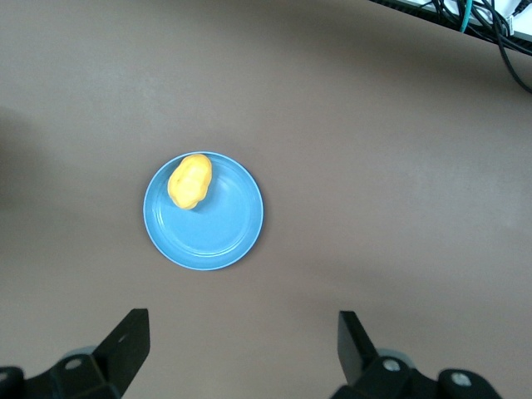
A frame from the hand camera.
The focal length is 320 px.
(1) how much further forward from the fingertips to the plate at <224, 237>
[millimeters] Leave out the unit.
Solution: 380
(2) So is the plate at <224, 237> left of the fingers, or right of them?
Solution: left
